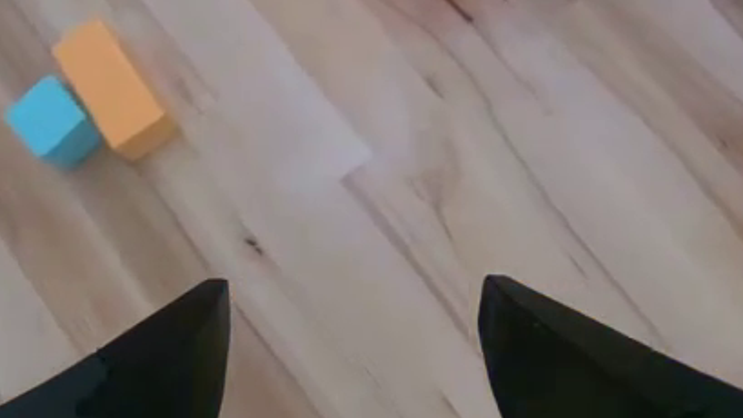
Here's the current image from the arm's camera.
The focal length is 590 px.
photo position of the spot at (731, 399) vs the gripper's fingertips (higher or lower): lower
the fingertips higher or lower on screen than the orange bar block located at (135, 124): lower
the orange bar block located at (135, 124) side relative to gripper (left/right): left
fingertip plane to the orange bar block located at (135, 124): 170mm
